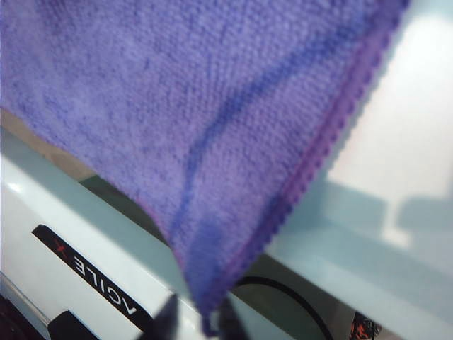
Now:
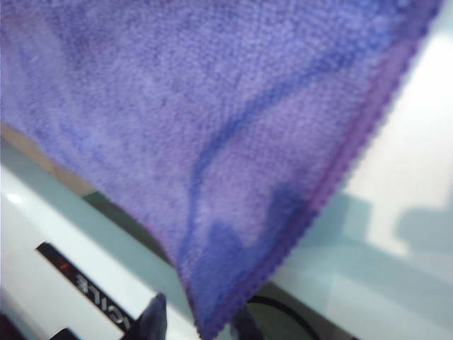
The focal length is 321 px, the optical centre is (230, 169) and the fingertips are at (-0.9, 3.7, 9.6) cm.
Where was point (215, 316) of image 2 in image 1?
[212, 290]
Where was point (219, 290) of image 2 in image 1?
[214, 263]
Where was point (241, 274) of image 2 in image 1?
[235, 246]
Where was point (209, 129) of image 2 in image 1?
[196, 92]
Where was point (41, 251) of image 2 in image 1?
[37, 234]
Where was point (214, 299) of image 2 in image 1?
[209, 272]
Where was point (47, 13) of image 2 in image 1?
out of view
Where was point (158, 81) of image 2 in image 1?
[139, 40]
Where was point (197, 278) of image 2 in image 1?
[191, 251]
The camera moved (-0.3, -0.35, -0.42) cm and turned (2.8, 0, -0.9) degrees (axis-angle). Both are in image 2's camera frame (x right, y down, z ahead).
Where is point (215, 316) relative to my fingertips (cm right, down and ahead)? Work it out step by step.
In image 1: (212, 290)
Lens distortion: small
Corrected for the turn = (212, 290) rotated by (-2.8, 0, 0.9) degrees = (210, 308)
Parallax in y = 308 − 316 = -8 px, too small to triangulate
Depth ≈ 9.9 cm
Right of the camera = (x − centre x) × depth / focal length = (215 − 230) × 9.9 / 321 = -0.5 cm
Down from the camera = (y − centre y) × depth / focal length = (316 − 169) × 9.9 / 321 = 4.5 cm
From the fingertips = (right, down, depth) − fingertips = (-0.5, 4.5, 9.9) − (-0.9, 3.7, 9.6) = (0.4, 0.8, 0.3) cm
Between the fingers? yes
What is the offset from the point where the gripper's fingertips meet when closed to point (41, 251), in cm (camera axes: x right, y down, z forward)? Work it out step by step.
In image 1: (37, 234)
Lens distortion: small
Corrected for the turn = (37, 234) rotated by (-2.8, 0, 0.9) degrees = (34, 247)
Parallax in x = 34 − 41 = -7 px, too small to triangulate
Depth ≈ 25.1 cm
Right of the camera = (x − centre x) × depth / focal length = (41 − 230) × 25.1 / 321 = -14.8 cm
Down from the camera = (y − centre y) × depth / focal length = (251 − 169) × 25.1 / 321 = 6.4 cm
From the fingertips = (right, down, depth) − fingertips = (-14.8, 6.4, 25.1) − (-0.9, 3.7, 9.6) = (-13.9, 2.7, 15.5) cm
Between the fingers? no
